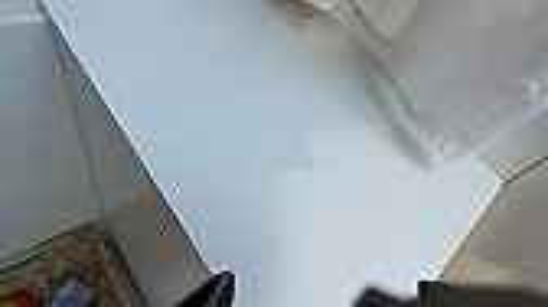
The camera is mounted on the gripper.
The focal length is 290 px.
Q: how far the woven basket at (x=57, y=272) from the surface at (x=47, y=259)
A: It's about 4.1 cm.
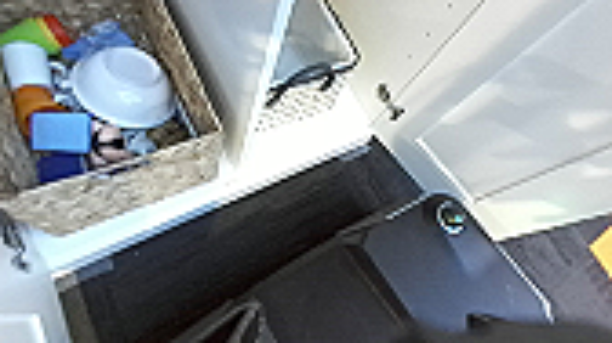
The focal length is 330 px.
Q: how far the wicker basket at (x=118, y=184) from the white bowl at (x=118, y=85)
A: It's about 20.6 cm.
